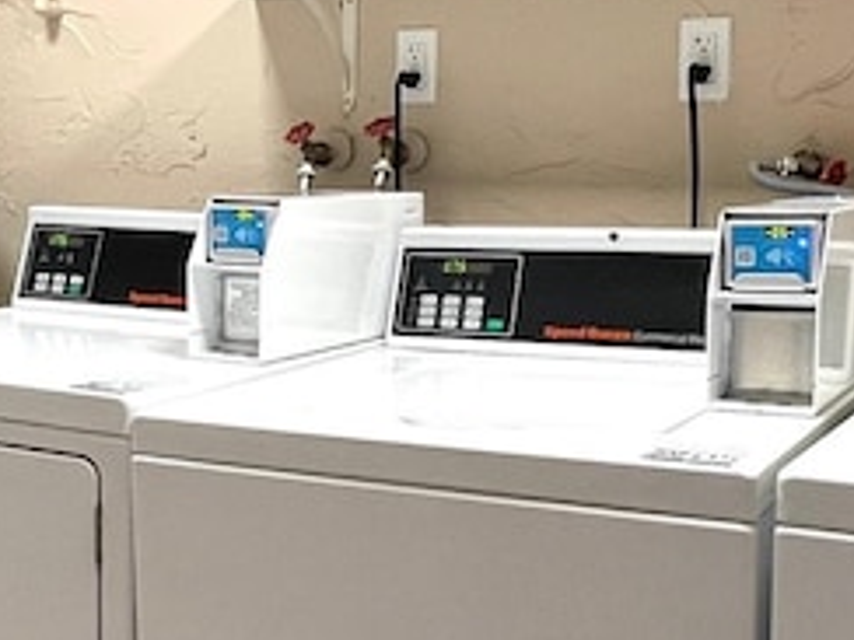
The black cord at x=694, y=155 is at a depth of eight feet.
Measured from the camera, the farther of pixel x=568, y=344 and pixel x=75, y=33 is pixel x=75, y=33.
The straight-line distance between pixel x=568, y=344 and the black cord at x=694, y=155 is one foot.
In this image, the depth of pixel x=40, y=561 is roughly six feet.
